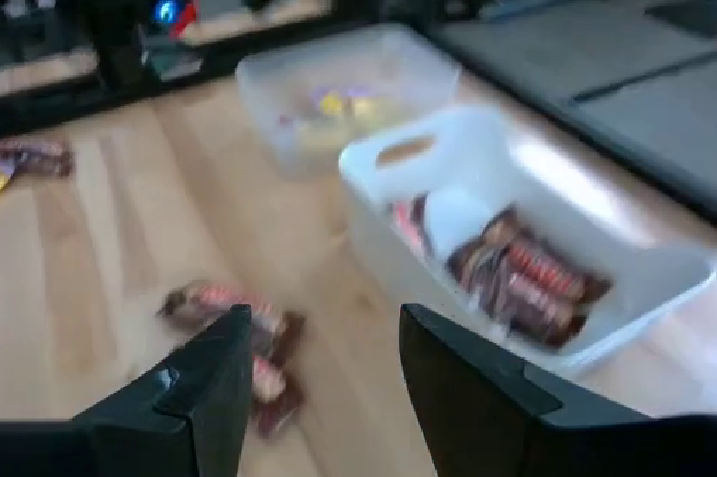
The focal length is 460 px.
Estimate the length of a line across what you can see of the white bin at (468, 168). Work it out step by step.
True size ≈ 20.2 cm
Edges: (352, 144), (639, 335)
Size in the image = sqrt((639 - 352)^2 + (335 - 144)^2) = 345 px
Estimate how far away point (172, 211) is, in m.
0.411
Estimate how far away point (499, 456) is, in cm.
6.8
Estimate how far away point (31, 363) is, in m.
0.315
